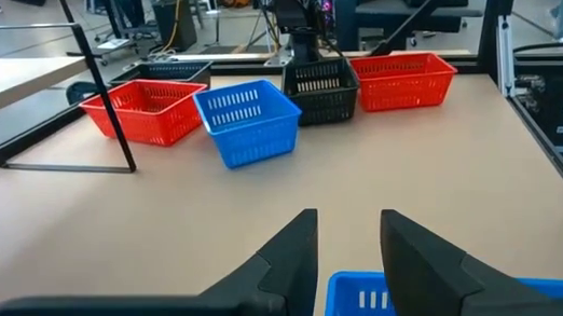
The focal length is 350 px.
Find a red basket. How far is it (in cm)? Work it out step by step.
Position in the image: (404, 79)
Edges: (360, 85), (451, 77)
Apparent size = √((451 - 360)² + (85 - 77)²) = 91 px
Real size ≈ 14.2 cm
Distance = focal length × real size / apparent size = 350 × 14.2 / 91 = 54.6 cm
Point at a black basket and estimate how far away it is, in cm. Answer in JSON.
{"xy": [198, 74], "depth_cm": 61.0}
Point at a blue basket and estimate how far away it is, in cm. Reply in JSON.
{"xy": [248, 112], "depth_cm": 54.8}
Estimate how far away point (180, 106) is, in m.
0.493
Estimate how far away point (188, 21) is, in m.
3.886
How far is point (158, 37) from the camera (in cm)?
382.2
